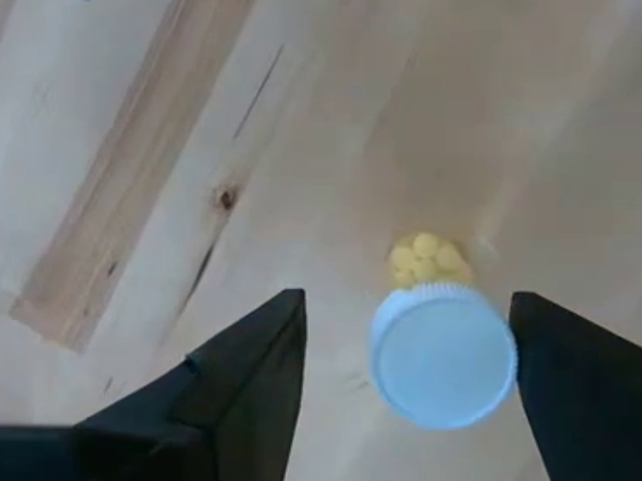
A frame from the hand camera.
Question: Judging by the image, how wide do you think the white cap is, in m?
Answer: 0.025

